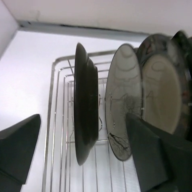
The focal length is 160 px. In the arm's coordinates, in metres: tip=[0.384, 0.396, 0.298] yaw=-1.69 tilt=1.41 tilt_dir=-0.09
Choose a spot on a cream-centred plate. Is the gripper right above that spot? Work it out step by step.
Cream-centred plate: pixel (163, 96)
Spot straight below the gripper: (107, 160)
Gap right in the picture ≈ 0.111 m
Gap up in the picture ≈ 0.073 m
Picture right, in the arm's axes = (cos(yaw), sin(yaw)) = (cos(-1.69), sin(-1.69)) = (-0.119, -0.993)
Picture up, in the arm's axes = (-sin(yaw), cos(yaw)) = (0.993, -0.119)
Move = gap right · picture right + gap up · picture up = 0.111 · (-0.119, -0.993) + 0.073 · (0.993, -0.119) = (0.059, -0.119) m
Goal = tip + move = (0.384, 0.396) + (0.059, -0.119) = (0.443, 0.277) m
Length of the move = √(0.059² + (-0.119)²) = 0.133 m
Lined up (within 0.02 m)? 0.133 ≥ 0.02, so no
